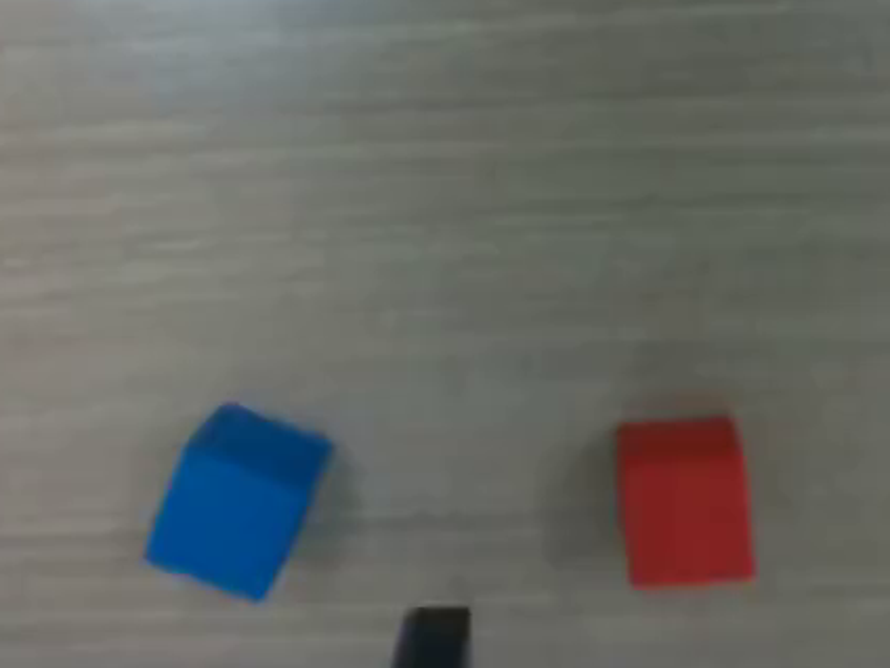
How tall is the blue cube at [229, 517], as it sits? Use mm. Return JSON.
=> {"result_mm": 28}
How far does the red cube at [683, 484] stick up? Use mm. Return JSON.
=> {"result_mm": 26}
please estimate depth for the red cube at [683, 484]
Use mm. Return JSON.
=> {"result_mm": 251}
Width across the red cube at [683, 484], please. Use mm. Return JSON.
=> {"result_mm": 25}
